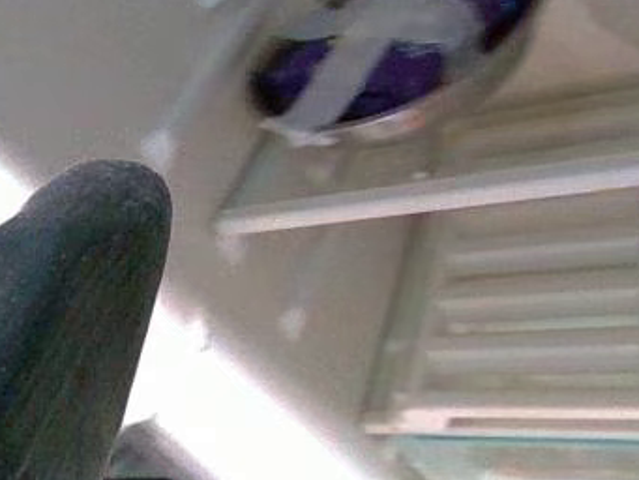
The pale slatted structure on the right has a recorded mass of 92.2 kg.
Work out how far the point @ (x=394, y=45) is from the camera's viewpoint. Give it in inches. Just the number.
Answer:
12.9
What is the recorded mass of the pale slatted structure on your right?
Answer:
92.2 kg
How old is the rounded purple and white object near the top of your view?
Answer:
Can't tell from the photo
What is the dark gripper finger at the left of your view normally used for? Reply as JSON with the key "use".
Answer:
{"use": "gripping and holding objects"}
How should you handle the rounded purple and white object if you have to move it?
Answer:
Grip it gently and keep it steady
